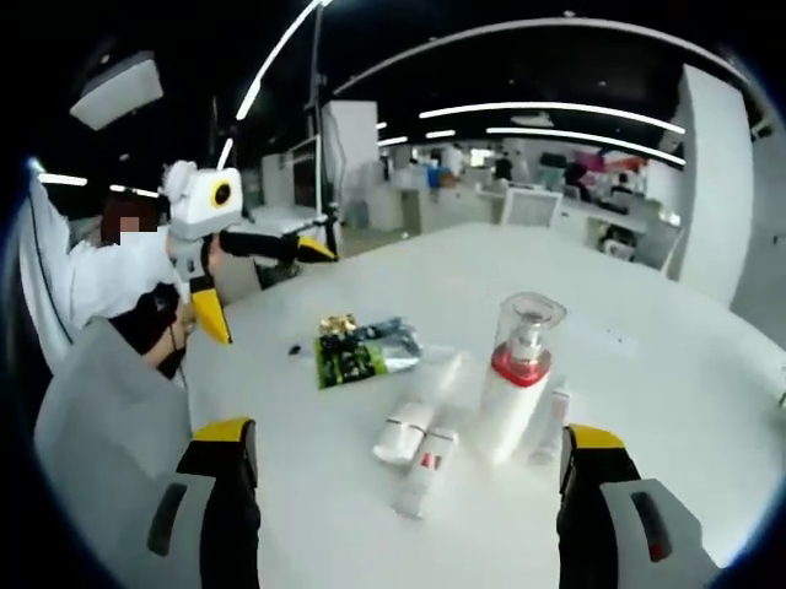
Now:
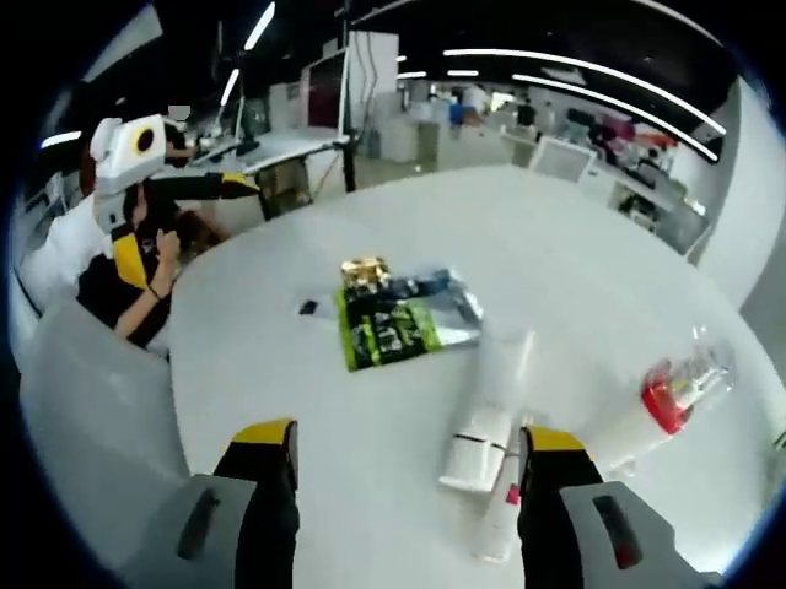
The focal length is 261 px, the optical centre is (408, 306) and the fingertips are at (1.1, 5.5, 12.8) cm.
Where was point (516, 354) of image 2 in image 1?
[442, 369]
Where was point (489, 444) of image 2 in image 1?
[407, 425]
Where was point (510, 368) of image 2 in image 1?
[434, 379]
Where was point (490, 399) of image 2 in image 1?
[413, 398]
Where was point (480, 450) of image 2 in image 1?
[399, 430]
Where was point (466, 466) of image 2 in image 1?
[390, 442]
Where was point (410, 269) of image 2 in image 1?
[373, 319]
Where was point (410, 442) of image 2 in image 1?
[358, 432]
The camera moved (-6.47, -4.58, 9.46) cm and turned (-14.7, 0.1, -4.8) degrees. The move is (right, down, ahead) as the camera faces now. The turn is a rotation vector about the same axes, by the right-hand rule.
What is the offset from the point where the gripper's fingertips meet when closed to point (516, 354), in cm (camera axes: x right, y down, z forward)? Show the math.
In image 1: (442, 369)
Lens distortion: too large to triangulate
Estimated depth ≈ 24.4 cm
Right of the camera ≈ 10.8 cm
Down from the camera ≈ 4.7 cm
From the fingertips = (right, down, depth) - fingertips = (10.8, 4.7, 24.4) - (1.1, 5.5, 12.8) = (9.7, -0.8, 11.6) cm
Between the fingers? no
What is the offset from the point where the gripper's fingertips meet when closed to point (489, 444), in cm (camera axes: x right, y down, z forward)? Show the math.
In image 1: (407, 425)
Lens distortion: too large to triangulate
Estimated depth ≈ 16.1 cm
Right of the camera ≈ 5.7 cm
Down from the camera ≈ 9.8 cm
From the fingertips = (right, down, depth) - fingertips = (5.7, 9.8, 16.1) - (1.1, 5.5, 12.8) = (4.6, 4.3, 3.3) cm
Between the fingers? no
